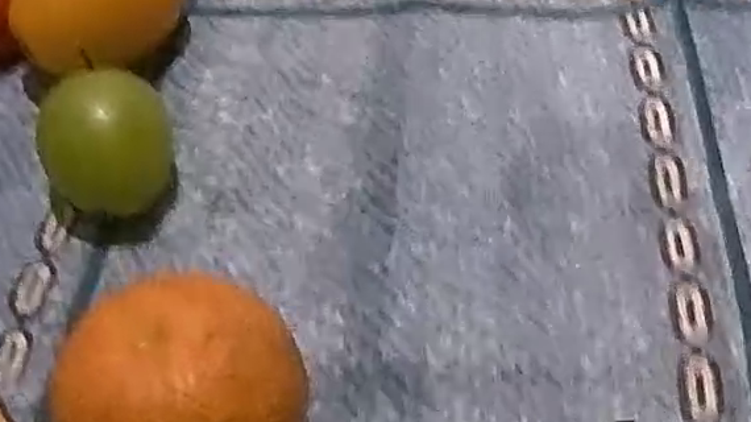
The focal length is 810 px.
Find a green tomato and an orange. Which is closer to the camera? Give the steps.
Green tomato: pixel (103, 136), depth ≈ 15.2 cm
Orange: pixel (177, 392), depth ≈ 10.9 cm
Comparison: 10.9 < 15.2
Closer to the camera: orange
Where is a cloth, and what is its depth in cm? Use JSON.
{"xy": [608, 70], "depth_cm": 17.5}
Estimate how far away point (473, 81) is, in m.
0.18
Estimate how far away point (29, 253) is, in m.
0.16
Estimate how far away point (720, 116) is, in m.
0.16
